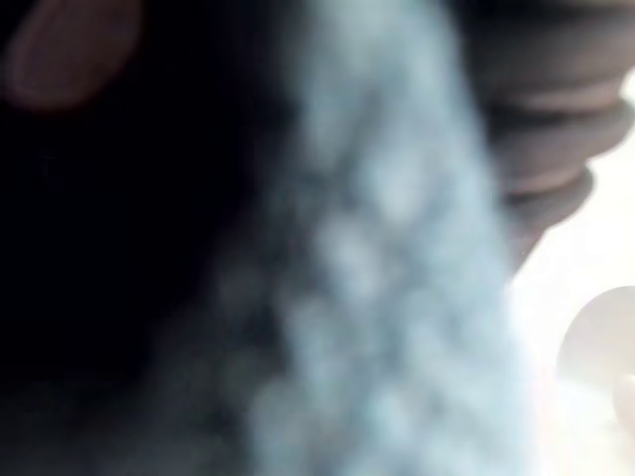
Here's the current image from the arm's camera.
[INFO] Distance (the surface at (289, 84), the surface at (433, 101)): 4.2 cm
[INFO] the surface at (296, 288) z distance from camera: 8.0 cm
[INFO] dist the surface at (319, 73) to the surface at (388, 51): 2.0 cm
[INFO] the surface at (325, 84) → the surface at (170, 395) length: 8.8 cm
[INFO] measured depth of the surface at (319, 73): 8.1 cm
